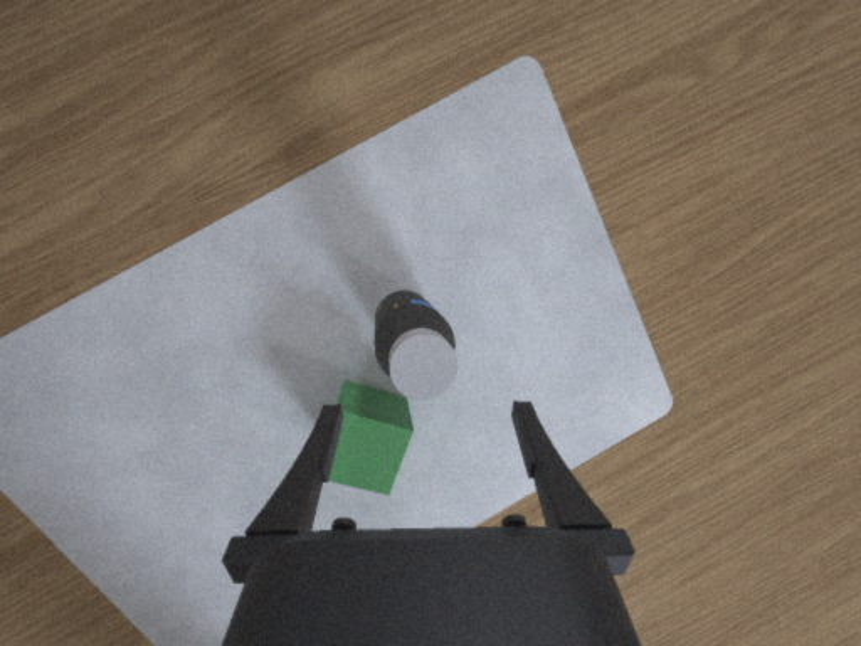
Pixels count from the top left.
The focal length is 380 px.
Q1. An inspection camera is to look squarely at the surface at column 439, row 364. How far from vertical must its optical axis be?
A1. 0°

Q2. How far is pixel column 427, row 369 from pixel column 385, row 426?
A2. 0.087 metres

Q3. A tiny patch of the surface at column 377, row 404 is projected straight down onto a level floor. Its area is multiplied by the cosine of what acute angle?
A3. 90°

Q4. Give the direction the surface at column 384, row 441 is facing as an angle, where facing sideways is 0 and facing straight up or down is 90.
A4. 90°

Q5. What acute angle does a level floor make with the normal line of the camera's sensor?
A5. 76°

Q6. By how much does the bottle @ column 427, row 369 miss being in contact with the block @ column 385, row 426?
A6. 0.036 metres

